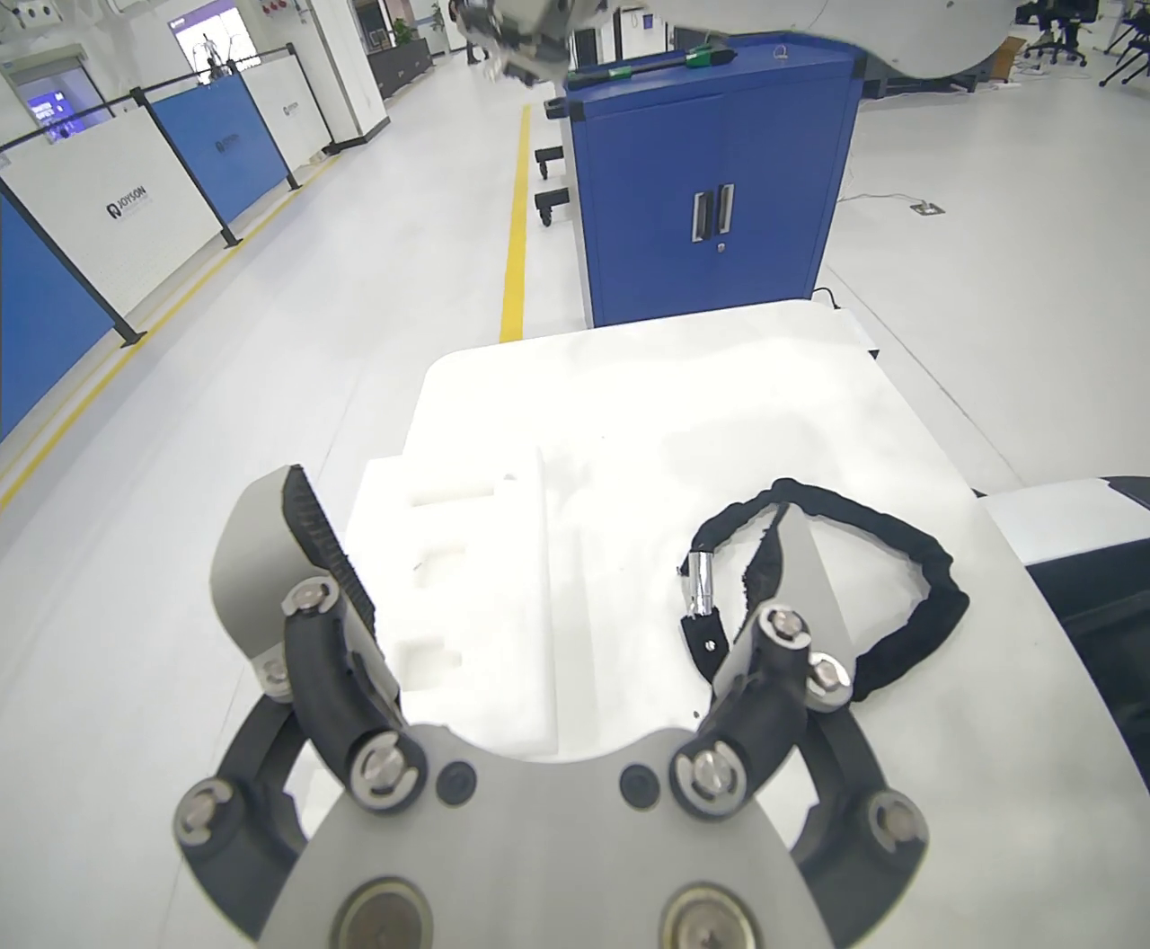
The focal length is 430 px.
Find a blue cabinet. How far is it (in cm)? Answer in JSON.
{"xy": [708, 180], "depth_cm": 95.9}
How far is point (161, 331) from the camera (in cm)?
258.3
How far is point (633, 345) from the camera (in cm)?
61.5
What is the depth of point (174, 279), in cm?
292.9
